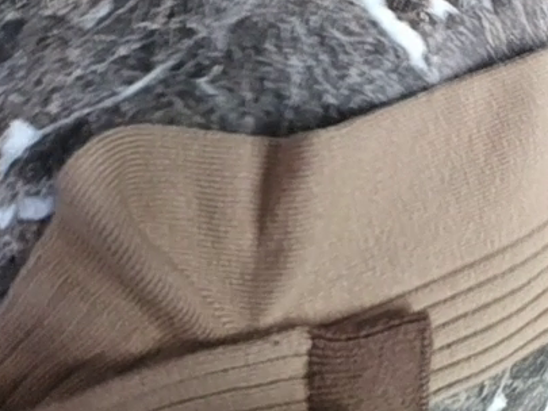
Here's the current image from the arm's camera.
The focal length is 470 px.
Operator: Give me the depth of point <245, 62>.
Robot: around 9.2 cm
Operator: what is distance of point <153, 61> to the camera
Robot: around 8.8 cm
Operator: Can you tell how far point <348, 185> is from the camera?
Robot: around 9.4 cm
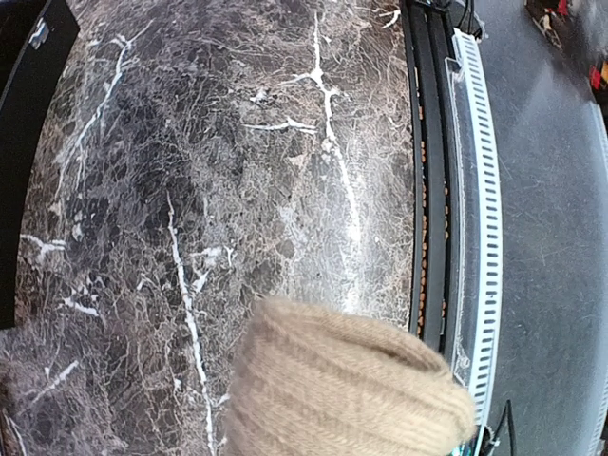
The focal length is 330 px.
Operator: Give me the depth of point <525, 38>.
Robot: around 41.4 cm
Operator: what is distance of point <132, 53> to the camera
Robot: around 29.4 cm
Operator: Can you tell how far point <244, 192> is from the camera?
Robot: around 29.5 cm
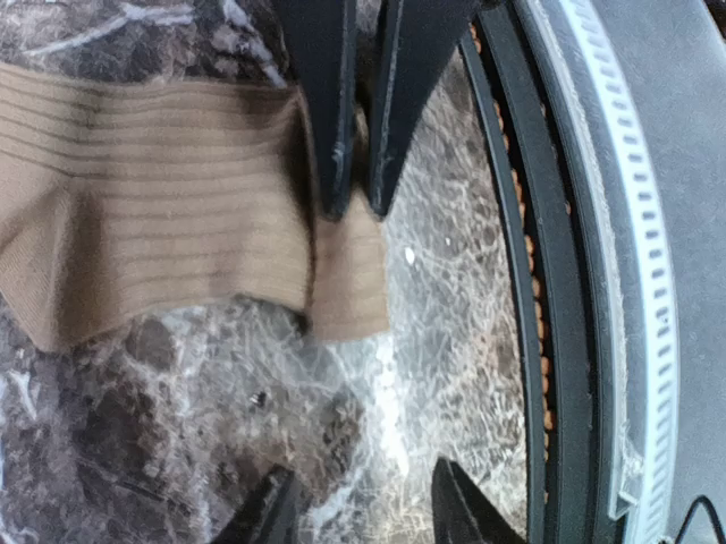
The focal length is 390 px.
Operator: Give me the depth of point <94, 155>.
Robot: around 10.5 cm
Operator: what is distance of point <540, 298> to the camera
Robot: around 15.1 cm
Operator: Can you tell how far point <78, 270> is from the camera?
Robot: around 10.0 cm
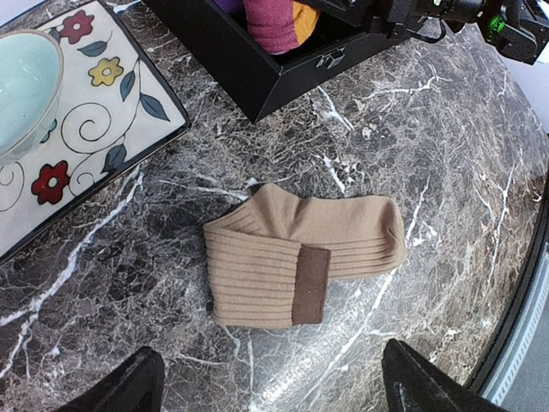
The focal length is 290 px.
Operator: Give me the depth of point <380, 160>.
Robot: around 29.9 cm
Operator: what is distance of point <452, 333> to the camera
Robot: around 27.9 cm
Operator: Can you tell how far point <292, 246> is from the camera?
Robot: around 23.8 cm
